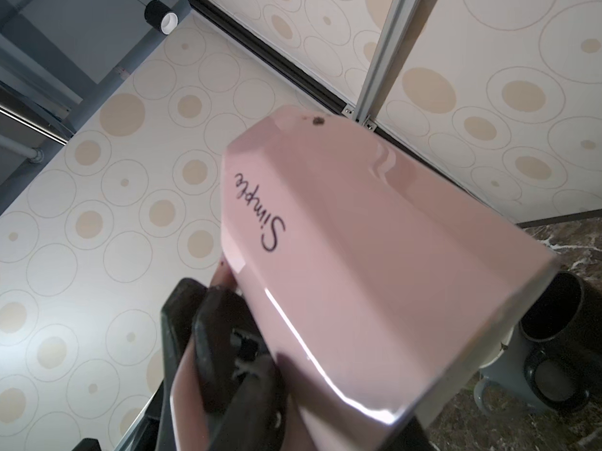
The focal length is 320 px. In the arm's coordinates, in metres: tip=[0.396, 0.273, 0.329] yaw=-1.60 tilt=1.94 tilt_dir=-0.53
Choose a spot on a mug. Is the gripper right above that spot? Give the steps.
Mug: pixel (583, 331)
Spot straight below the gripper: below the picture
Offset right in the picture ~ 0.119 m
Offset up in the picture ~ 0.218 m
Picture right, in the arm's axes = (cos(yaw), sin(yaw)) = (cos(-1.60), sin(-1.60)) = (-0.029, -1.000)
Picture up, in the arm's axes = (-sin(yaw), cos(yaw)) = (1.000, -0.029)
Move = offset right * picture right + offset up * picture up = 0.119 * (-0.029, -1.000) + 0.218 * (1.000, -0.029) = (0.215, -0.125) m
Goal = tip + move = (0.396, 0.273) + (0.215, -0.125) = (0.611, 0.148) m
Length of the move = sqrt(0.215**2 + (-0.125)**2) = 0.249 m
Lined up (within 0.02 m)? 0.249 >= 0.02, so no
